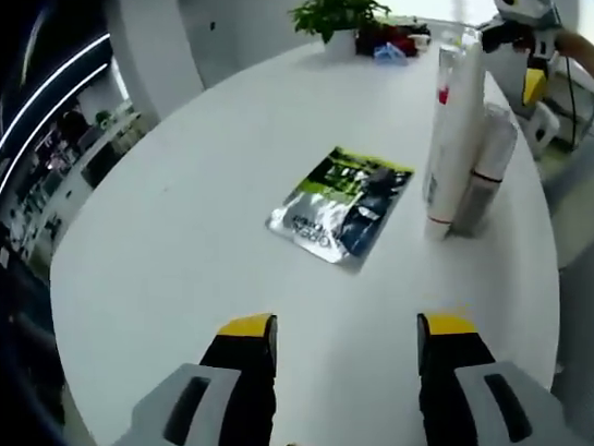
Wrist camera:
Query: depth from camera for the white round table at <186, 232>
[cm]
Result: Depth: 29.8 cm.
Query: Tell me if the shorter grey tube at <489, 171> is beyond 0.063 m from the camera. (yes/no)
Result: Yes.
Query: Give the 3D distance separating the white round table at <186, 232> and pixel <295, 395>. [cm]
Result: They're about 24.3 cm apart.
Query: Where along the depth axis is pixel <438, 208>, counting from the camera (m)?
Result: 0.163 m from the camera.
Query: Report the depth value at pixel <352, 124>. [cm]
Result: Its depth is about 36.4 cm.
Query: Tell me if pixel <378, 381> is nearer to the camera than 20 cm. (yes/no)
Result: Yes.
